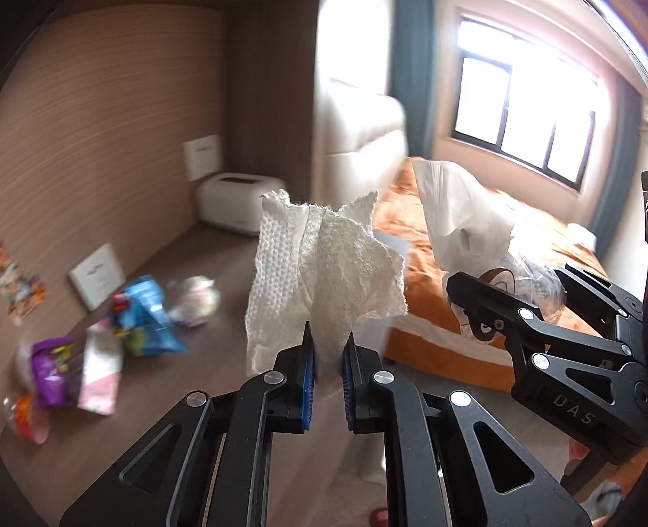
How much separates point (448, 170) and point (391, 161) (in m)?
1.337

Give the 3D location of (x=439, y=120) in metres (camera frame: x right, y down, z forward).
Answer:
(1.068, -1.424, 1.841)

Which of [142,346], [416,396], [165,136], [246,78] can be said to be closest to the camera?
[416,396]

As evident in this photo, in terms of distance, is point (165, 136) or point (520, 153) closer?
point (165, 136)

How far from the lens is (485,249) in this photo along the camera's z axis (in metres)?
0.117

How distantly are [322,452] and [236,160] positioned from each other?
545 millimetres

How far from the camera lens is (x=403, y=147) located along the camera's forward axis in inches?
68.64

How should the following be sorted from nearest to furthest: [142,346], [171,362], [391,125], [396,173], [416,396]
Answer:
[416,396], [142,346], [171,362], [391,125], [396,173]

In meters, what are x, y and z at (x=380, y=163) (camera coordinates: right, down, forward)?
(0.258, -0.505, 1.058)

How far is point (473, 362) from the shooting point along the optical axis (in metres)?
0.785

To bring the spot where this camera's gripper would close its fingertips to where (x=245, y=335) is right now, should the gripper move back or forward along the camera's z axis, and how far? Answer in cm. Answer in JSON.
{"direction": "forward", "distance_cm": 15.6}

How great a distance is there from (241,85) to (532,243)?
1599mm

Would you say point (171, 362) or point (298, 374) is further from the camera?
point (171, 362)

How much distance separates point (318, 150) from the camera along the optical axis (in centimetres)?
42.7

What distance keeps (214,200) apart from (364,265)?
428mm

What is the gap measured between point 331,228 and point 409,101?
231.3 centimetres

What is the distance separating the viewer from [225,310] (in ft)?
1.035

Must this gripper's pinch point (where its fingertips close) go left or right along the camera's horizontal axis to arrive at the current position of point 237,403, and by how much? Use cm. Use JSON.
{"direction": "left", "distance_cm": 2.6}

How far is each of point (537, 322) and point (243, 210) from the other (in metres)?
0.440

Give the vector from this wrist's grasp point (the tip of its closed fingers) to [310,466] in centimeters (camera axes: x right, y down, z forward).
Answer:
(-1.3, 14.0, 4.4)

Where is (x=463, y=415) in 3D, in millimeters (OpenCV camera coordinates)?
(40, 42, 56)

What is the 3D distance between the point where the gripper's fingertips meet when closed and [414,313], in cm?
71.5

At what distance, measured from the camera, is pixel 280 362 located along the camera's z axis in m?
0.089

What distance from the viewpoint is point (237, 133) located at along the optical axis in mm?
448

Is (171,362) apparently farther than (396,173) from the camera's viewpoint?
No

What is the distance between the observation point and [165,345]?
231mm

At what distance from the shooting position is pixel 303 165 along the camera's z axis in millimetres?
441
